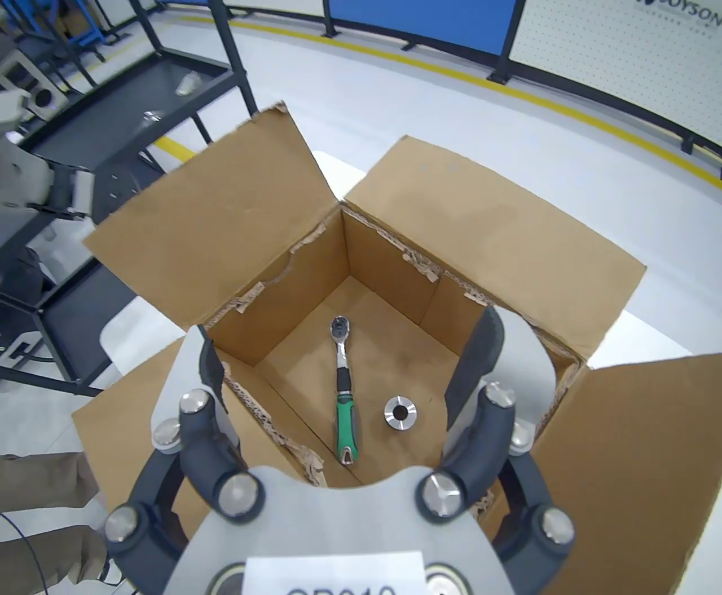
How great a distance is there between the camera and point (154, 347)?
1.466 ft

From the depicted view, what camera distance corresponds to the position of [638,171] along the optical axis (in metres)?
1.355

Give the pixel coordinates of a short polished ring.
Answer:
[400, 413]

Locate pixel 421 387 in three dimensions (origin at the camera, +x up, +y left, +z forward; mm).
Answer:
(-128, -96, 383)

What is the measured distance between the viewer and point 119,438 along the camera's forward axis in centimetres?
22.1

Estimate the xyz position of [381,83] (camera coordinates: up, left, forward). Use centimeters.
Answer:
(145.2, -19.9, 178.4)

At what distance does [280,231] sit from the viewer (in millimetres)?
303

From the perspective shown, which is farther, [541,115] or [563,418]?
[541,115]

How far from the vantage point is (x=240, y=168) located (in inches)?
10.51

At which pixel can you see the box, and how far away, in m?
(388, 278), 0.381 m

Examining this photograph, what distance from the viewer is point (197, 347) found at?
99 millimetres

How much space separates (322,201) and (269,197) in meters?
0.062

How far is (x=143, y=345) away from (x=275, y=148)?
1.295 ft

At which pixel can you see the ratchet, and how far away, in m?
[345,389], 0.366 m

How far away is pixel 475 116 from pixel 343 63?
3.529 feet

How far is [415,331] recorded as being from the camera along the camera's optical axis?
0.417 metres

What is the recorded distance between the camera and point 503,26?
1.497 metres

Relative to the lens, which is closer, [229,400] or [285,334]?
[229,400]

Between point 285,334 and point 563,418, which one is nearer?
point 563,418

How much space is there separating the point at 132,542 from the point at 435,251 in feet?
0.937
